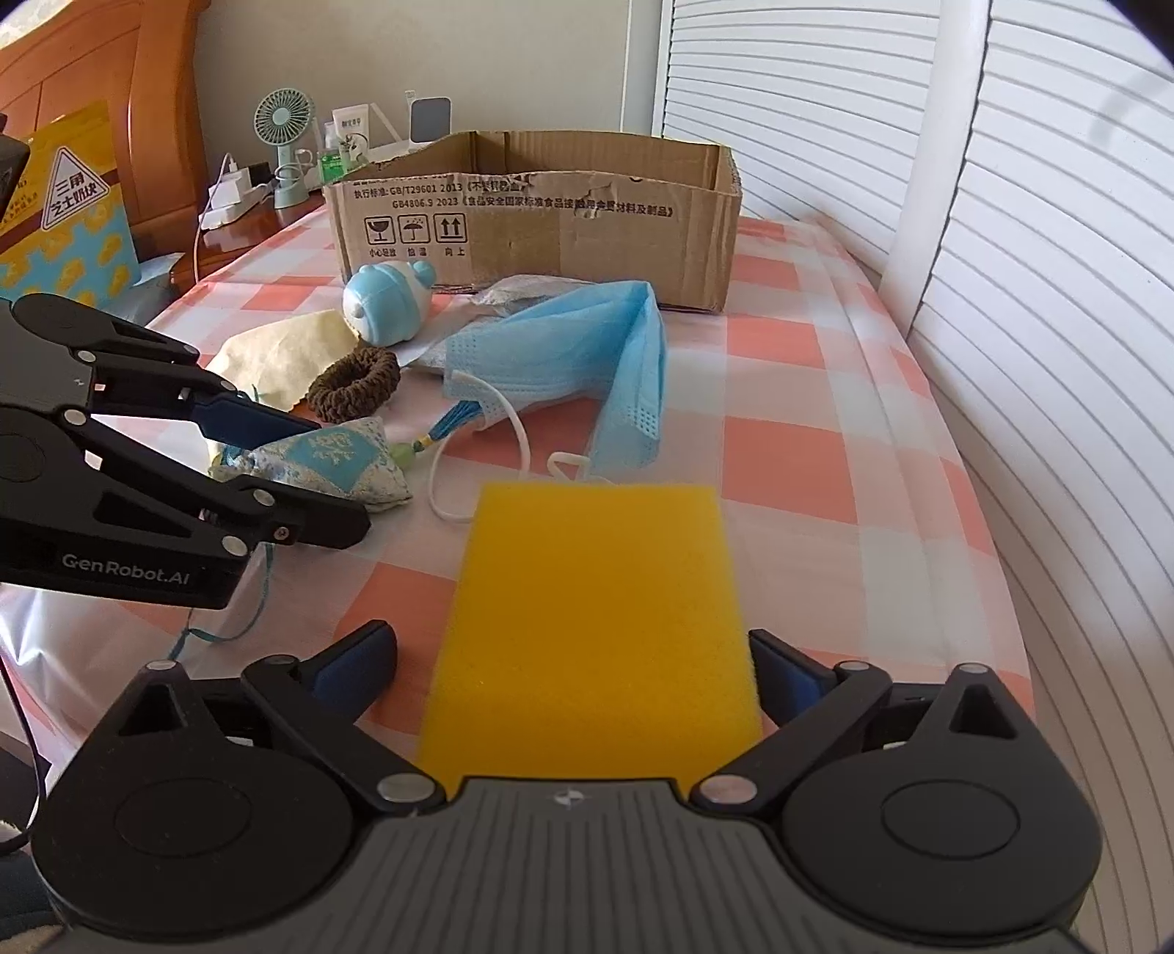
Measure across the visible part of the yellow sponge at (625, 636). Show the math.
Actual span ≈ 6.7 cm
Edge pixels: (445, 638), (745, 636)
Apparent span = √((745 - 445)² + (638 - 636)²) = 300 px
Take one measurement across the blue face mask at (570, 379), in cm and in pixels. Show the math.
Actual span ≈ 7.5 cm
Edge pixels: (445, 390), (663, 371)
Apparent span = √((663 - 445)² + (390 - 371)²) = 219 px
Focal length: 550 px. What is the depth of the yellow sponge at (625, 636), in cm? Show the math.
Depth = focal length × actual span / apparent span = 550 × 6.7 / 300 = 12.3 cm
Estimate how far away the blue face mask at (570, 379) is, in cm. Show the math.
Depth = focal length × actual span / apparent span = 550 × 7.5 / 219 = 18.8 cm
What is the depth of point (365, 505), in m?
0.183
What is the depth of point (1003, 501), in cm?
28.8
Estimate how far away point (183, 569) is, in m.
0.101
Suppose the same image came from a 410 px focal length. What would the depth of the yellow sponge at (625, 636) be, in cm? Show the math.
Depth = focal length × actual span / apparent span = 410 × 6.7 / 300 = 9.2 cm
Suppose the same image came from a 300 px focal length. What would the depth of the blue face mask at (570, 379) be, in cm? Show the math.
Depth = focal length × actual span / apparent span = 300 × 7.5 / 219 = 10.3 cm
